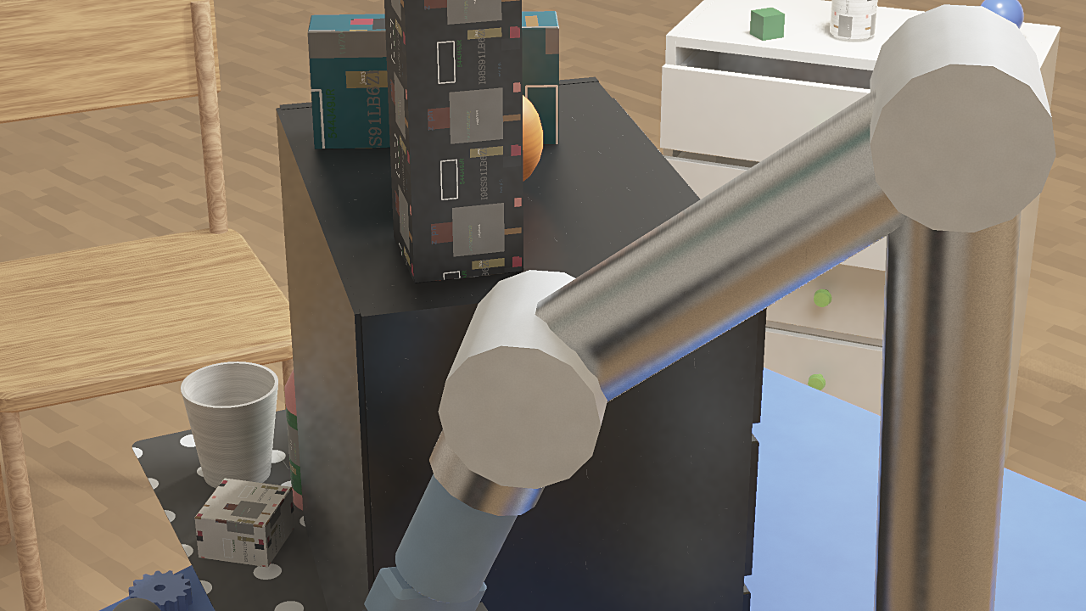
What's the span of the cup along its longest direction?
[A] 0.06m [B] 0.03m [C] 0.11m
[C] 0.11m
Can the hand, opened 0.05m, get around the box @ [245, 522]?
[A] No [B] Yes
[A] No
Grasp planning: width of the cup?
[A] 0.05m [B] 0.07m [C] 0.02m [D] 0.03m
[B] 0.07m
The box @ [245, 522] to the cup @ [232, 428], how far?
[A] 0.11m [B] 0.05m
[A] 0.11m
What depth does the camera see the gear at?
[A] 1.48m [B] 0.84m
[A] 1.48m
